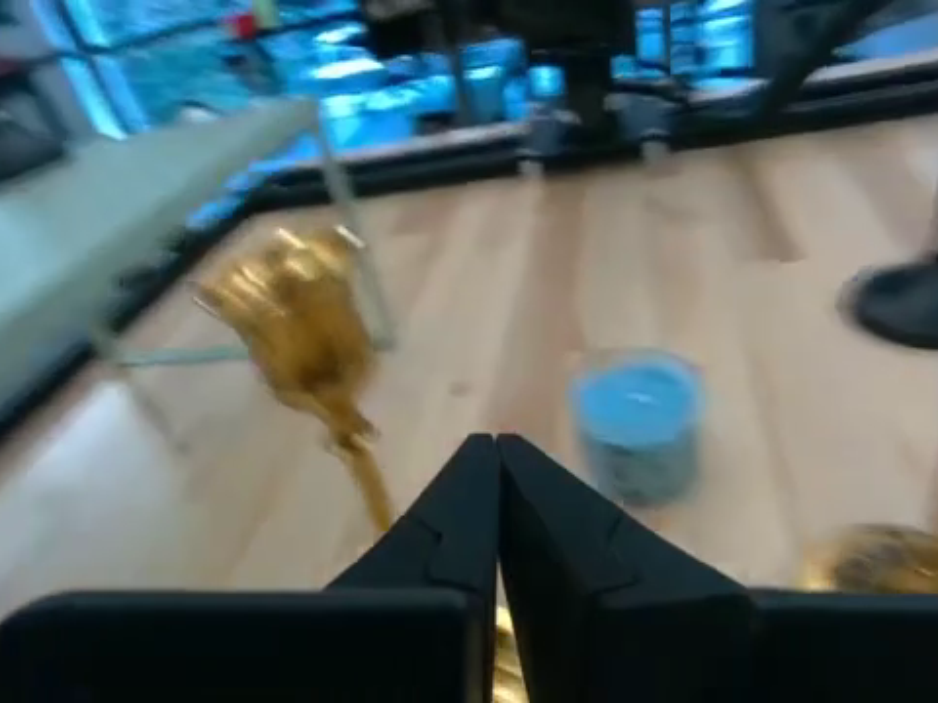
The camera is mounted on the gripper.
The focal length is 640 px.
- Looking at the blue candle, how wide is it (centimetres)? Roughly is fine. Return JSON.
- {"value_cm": 4}
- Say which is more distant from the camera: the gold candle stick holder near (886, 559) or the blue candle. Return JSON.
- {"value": "blue candle"}
